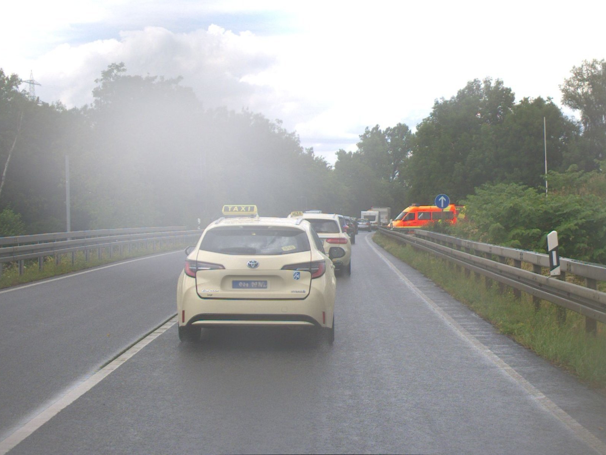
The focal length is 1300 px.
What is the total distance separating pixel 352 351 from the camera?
1418cm

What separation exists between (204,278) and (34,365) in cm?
202

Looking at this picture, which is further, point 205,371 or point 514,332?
point 514,332

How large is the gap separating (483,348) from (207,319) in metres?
3.31

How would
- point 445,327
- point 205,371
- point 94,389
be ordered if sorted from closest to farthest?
point 94,389 → point 205,371 → point 445,327

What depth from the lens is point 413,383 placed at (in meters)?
11.7

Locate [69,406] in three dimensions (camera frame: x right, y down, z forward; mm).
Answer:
(-1790, 1359, 9982)

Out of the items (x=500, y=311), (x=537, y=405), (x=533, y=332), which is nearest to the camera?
(x=537, y=405)

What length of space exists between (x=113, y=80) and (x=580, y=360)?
65.3 m

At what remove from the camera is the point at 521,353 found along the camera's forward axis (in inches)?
553

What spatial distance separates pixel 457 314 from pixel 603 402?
28.5ft

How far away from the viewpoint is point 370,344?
15.1 meters

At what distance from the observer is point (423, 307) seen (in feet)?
68.9

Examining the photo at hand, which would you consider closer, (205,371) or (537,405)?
(537,405)

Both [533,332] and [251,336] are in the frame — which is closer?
[251,336]

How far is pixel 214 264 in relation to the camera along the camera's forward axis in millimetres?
13645

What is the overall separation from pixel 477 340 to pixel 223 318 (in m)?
3.64

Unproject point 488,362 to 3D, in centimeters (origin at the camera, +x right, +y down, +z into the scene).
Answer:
(189, 136, 1317)

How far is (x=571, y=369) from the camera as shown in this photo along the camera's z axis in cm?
1268

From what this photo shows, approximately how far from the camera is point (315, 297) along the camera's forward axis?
44.5 feet

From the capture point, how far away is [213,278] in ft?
44.6

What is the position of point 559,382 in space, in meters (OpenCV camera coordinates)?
(2.31, 1.39, 11.67)

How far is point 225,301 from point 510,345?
3603 mm
